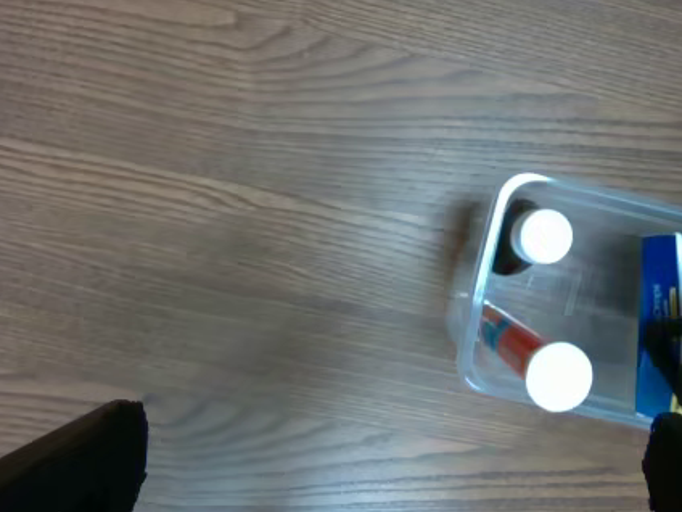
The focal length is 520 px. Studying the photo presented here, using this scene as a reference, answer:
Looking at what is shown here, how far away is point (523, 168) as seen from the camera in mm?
390

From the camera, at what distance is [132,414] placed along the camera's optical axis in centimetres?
9.7

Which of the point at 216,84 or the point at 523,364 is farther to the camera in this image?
the point at 216,84

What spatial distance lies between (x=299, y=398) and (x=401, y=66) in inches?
10.22

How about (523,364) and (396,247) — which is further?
(396,247)

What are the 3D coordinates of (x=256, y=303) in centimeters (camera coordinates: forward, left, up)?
(39.5, 6.1, -3.5)

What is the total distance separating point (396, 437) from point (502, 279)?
14.5cm

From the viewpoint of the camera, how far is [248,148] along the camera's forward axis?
1.282ft

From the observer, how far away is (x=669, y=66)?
0.385 meters

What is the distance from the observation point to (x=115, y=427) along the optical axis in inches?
3.55

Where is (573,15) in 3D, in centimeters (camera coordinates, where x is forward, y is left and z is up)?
(38.4, -18.1, 18.7)

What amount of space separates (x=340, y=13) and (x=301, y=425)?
1.012 feet

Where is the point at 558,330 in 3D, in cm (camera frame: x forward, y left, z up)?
(39.4, -17.1, -5.9)

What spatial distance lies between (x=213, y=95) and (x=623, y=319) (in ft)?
1.172

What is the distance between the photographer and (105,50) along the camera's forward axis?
389mm

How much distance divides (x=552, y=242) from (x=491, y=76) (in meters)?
0.171

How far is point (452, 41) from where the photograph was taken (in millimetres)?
386

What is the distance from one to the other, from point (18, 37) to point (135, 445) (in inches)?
15.55

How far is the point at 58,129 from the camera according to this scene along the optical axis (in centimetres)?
39.2

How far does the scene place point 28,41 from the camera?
389 millimetres

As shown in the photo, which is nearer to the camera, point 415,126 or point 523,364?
point 523,364
